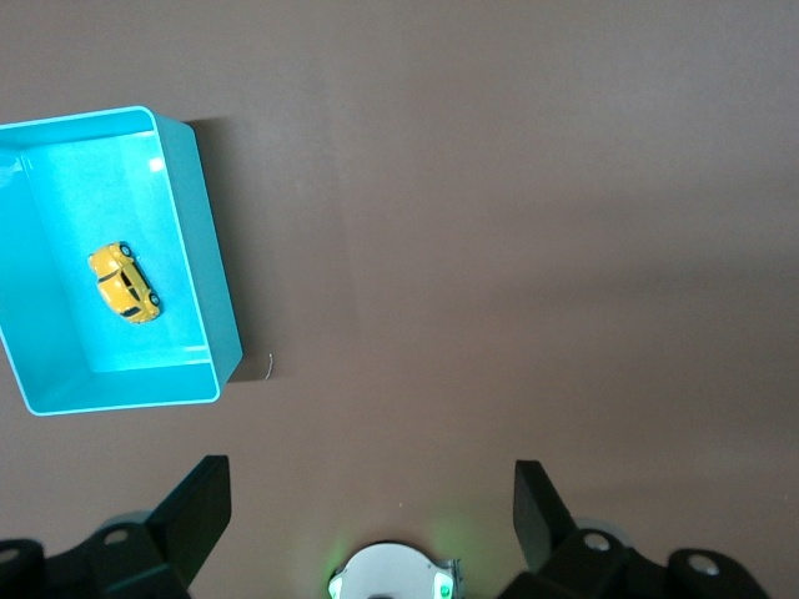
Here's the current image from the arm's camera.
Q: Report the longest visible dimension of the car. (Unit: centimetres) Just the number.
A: 10.3
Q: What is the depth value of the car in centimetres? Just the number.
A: 59.2
